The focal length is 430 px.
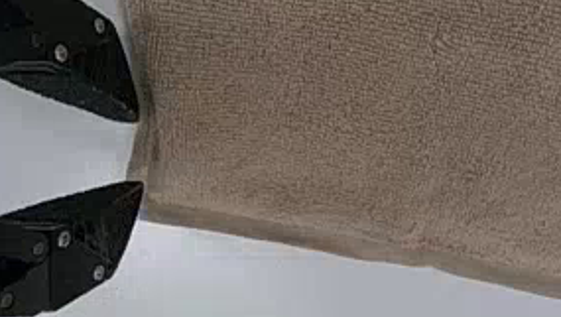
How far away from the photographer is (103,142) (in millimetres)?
210

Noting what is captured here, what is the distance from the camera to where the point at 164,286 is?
0.853ft

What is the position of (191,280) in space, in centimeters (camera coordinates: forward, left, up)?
(25.5, 5.2, -7.2)

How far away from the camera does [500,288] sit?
23.2 centimetres

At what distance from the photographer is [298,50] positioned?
175mm

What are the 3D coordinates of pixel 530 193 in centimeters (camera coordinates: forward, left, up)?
(19.8, -11.7, -1.7)

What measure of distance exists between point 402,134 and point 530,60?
58 millimetres

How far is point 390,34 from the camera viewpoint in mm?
167

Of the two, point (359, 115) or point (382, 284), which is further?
point (382, 284)

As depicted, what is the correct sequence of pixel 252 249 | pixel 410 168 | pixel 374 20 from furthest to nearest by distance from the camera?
pixel 252 249 → pixel 410 168 → pixel 374 20

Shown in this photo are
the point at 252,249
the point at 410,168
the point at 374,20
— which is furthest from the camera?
the point at 252,249

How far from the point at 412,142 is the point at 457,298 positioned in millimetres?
106

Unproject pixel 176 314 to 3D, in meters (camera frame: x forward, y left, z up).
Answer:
(0.272, 0.065, -0.097)

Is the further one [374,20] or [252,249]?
[252,249]

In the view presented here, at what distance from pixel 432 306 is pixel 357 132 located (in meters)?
0.122

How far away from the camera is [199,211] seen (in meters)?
0.224

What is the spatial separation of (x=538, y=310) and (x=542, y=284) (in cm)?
2.1

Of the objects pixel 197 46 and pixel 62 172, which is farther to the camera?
pixel 62 172

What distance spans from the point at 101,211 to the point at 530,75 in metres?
0.174

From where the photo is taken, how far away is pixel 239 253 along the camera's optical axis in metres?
0.239

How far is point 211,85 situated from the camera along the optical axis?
0.188 m

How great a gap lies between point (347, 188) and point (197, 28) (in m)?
0.100

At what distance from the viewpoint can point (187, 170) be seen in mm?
210
